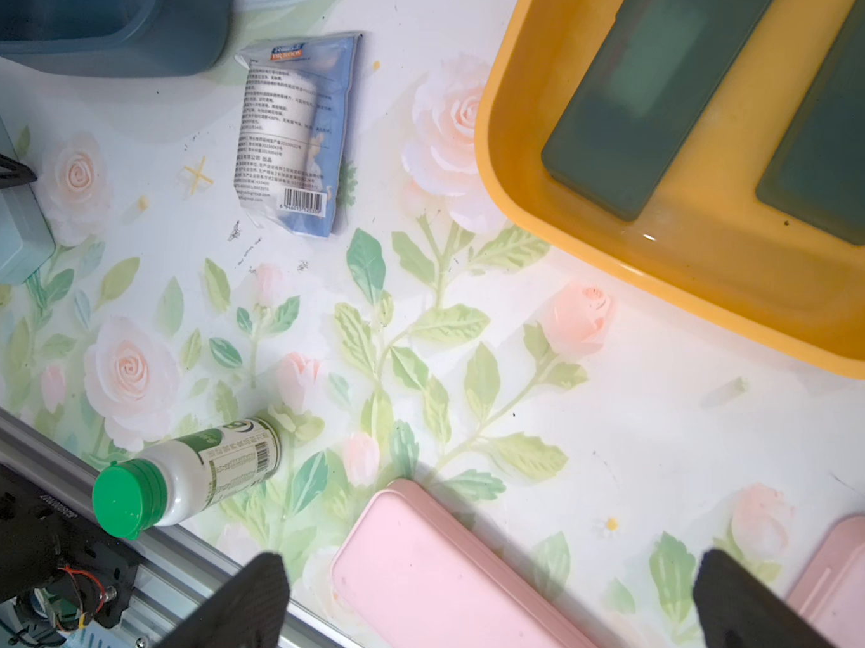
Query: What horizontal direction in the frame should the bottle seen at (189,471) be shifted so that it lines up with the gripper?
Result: Right
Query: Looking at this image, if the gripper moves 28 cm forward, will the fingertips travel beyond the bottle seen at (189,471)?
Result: Yes
